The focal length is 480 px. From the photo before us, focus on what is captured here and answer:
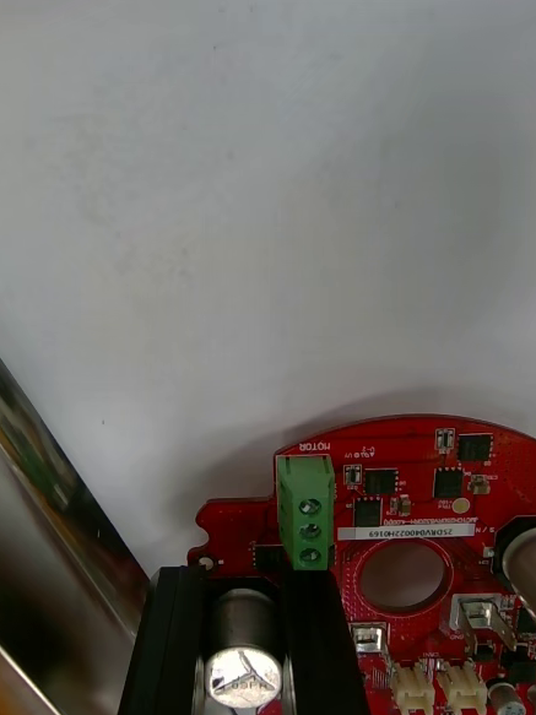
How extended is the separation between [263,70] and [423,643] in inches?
5.06

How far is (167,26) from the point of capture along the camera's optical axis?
0.077 m

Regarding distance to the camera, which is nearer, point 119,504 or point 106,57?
point 106,57

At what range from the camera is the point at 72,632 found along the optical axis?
10.4cm

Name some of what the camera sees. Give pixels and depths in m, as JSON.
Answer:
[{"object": "silvery cylindrical component", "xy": [242, 660], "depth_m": 0.087}]

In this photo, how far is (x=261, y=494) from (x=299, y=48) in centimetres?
9.1

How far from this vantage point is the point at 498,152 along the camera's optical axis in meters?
0.091

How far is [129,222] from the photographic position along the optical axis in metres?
0.088

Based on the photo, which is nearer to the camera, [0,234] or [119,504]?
[0,234]

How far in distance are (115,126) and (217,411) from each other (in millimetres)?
58

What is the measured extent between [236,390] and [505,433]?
0.058 m

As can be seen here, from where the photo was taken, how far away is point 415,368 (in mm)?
106

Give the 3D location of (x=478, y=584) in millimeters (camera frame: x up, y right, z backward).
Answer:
(-52, 49, -113)

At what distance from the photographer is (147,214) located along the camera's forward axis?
0.088 m

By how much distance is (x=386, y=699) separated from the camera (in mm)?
119

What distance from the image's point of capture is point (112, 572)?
11.2 centimetres

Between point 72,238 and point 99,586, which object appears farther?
point 99,586

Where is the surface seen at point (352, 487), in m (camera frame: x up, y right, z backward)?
(-0.028, 0.018, -0.105)
